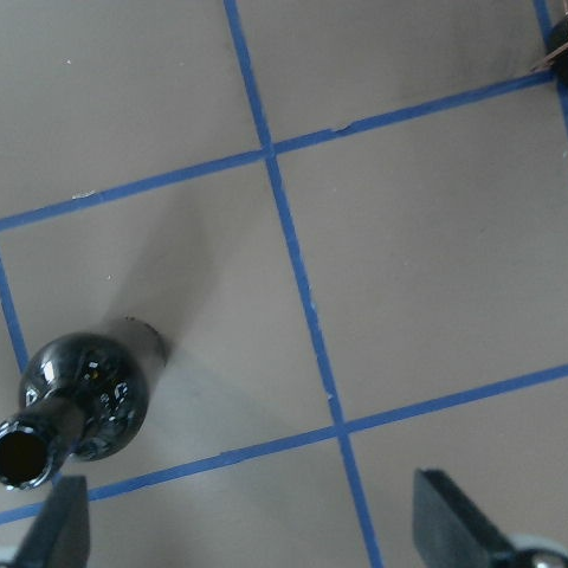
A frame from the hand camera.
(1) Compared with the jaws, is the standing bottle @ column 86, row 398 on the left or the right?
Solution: left
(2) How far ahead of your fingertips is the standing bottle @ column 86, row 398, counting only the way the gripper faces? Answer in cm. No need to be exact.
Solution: 11
